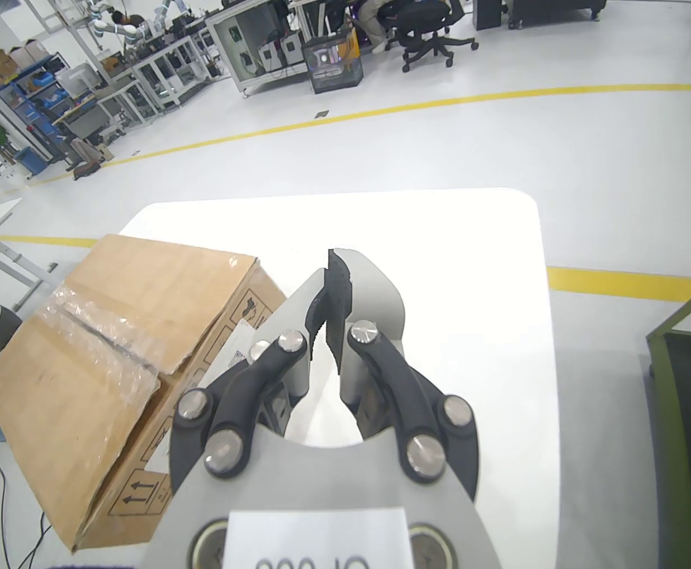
**Question:** How much farther from the viewer is the point at <46, 115> than the point at <283, 91>? Roughly is fine.
**Answer:** 0.5 m

**Question:** The point at <378, 175> is how far from the camera? Roughly is fine.
**Answer:** 1.6 m

**Question:** What is the distance between the camera and the point at <291, 99>? Roughly is fine.
**Answer:** 2.7 m

**Question:** Tell me which of the point at <418, 444> and the point at <315, 64> sits nearer to the lens.
**Answer:** the point at <418, 444>

**Question:** depth of the point at <56, 189>
Roughly is fine.
**Answer:** 3.3 m

